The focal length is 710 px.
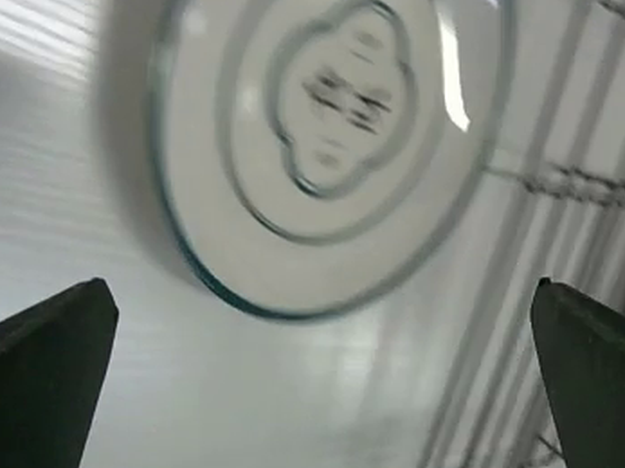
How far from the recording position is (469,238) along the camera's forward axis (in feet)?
1.185

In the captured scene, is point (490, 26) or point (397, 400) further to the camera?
point (397, 400)

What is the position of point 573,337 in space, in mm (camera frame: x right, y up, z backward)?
(45, -18, -119)

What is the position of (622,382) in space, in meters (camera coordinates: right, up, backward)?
(0.044, -0.021, -0.099)

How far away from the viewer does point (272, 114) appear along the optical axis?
9.77 inches

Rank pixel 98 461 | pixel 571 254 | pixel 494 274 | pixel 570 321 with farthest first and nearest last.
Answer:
pixel 571 254, pixel 494 274, pixel 98 461, pixel 570 321

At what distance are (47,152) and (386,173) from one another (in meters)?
0.141

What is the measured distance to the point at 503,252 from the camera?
388 millimetres

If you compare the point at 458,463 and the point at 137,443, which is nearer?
the point at 137,443

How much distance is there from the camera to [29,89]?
0.636ft

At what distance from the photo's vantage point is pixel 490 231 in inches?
14.66

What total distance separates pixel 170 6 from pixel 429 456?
0.310 m

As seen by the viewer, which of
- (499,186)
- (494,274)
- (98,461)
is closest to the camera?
(98,461)

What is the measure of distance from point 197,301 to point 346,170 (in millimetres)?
77

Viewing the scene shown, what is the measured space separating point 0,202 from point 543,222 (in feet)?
0.987

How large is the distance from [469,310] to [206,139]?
0.684 feet

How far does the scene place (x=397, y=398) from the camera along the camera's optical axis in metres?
0.373

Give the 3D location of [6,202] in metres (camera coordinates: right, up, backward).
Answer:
(-0.086, 0.009, -0.202)

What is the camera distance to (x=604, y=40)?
0.376 metres

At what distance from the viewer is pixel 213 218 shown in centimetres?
24.7

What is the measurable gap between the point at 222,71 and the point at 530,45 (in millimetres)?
174

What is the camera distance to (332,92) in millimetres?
262

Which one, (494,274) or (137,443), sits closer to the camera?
(137,443)
